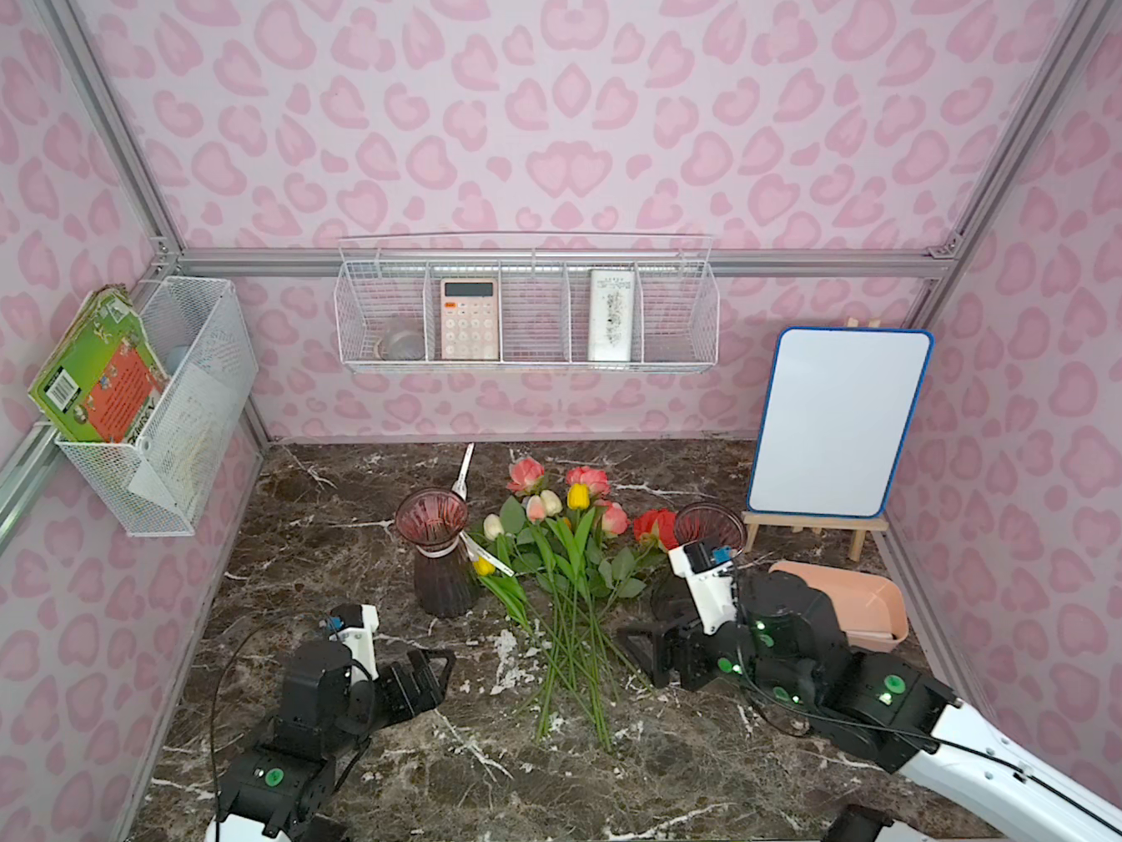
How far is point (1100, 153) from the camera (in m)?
0.75
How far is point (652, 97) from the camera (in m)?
0.82
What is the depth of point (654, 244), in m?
0.98
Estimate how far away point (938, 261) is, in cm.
96.0
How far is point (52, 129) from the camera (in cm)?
74.2
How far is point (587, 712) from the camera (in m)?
0.88
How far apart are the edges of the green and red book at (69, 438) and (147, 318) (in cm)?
18.4
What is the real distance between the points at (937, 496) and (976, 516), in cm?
8.9
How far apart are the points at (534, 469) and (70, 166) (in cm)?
76.8
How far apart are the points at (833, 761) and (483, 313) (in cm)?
80.7
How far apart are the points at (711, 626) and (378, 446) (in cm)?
80.8
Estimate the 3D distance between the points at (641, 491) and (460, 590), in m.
0.40
